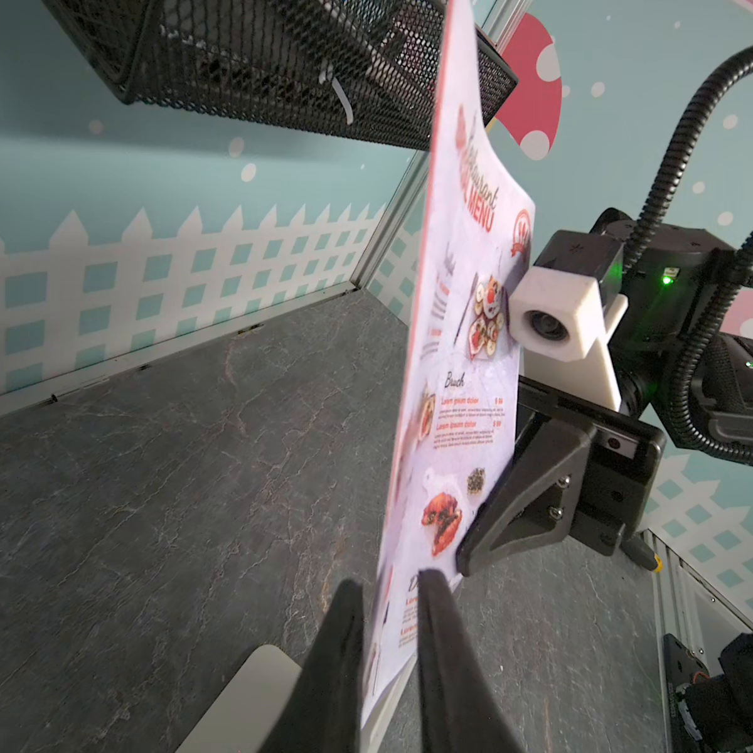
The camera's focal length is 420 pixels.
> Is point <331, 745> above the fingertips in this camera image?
No.
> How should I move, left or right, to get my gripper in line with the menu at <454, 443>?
Right.
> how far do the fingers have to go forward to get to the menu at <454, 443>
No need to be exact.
73 millimetres.
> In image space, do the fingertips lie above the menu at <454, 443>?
No.
